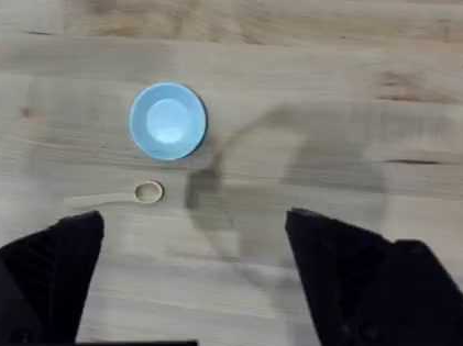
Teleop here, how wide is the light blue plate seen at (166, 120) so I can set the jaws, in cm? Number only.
8.1
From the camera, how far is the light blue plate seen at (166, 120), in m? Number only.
0.416
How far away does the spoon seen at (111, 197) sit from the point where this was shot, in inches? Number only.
17.2
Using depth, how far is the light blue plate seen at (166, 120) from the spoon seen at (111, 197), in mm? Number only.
103
